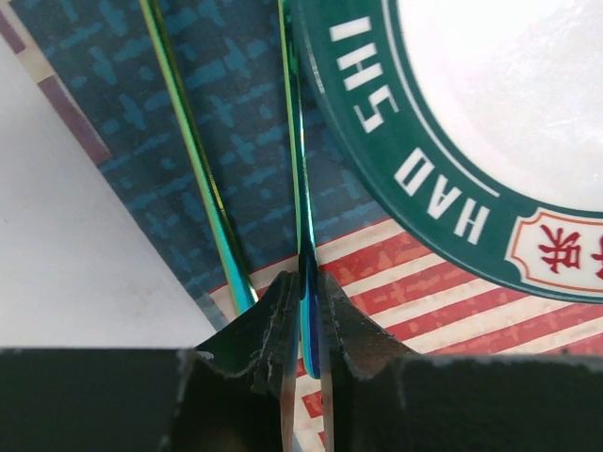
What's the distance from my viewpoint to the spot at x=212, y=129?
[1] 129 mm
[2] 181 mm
[1] 129 mm
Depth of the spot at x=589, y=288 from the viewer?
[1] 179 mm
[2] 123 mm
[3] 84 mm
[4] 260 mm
[2] 123 mm
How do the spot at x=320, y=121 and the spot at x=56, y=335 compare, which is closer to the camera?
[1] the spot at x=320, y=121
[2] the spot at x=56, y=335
[1] the spot at x=320, y=121
